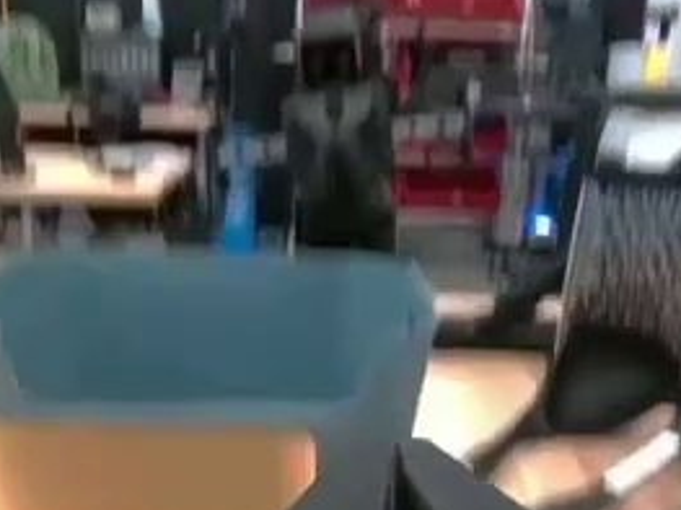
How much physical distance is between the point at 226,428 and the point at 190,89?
4702 millimetres

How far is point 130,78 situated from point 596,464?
15.534 feet

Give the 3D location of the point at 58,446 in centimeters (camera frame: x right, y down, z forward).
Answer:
(-15.9, 10.8, 45.7)

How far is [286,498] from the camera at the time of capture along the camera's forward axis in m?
0.45

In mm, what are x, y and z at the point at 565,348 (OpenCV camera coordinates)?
(185, 78, 694)

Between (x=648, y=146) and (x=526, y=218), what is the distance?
4.25m

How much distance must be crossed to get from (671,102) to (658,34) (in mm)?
4107

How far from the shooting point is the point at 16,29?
15.707 ft

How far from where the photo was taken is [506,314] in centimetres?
81.8

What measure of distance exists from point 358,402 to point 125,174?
2.19 meters

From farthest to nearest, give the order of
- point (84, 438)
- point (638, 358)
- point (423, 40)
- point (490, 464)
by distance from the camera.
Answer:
point (423, 40) → point (638, 358) → point (490, 464) → point (84, 438)

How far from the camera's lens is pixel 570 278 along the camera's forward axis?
72.4 cm

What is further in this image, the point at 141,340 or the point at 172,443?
the point at 141,340

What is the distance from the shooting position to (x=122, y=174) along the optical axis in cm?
252.4

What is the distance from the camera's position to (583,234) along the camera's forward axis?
2.364ft

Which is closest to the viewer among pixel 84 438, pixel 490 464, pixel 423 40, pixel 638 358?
pixel 84 438

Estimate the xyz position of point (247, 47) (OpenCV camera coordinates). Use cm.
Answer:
(-53.9, -117.2, 491.8)

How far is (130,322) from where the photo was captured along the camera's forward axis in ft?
2.01

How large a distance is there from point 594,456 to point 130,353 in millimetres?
345

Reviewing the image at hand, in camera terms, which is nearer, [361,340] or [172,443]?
[172,443]

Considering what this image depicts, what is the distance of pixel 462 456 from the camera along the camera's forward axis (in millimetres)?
585

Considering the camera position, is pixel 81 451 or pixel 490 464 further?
pixel 490 464

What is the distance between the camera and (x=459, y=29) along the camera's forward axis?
4863 millimetres
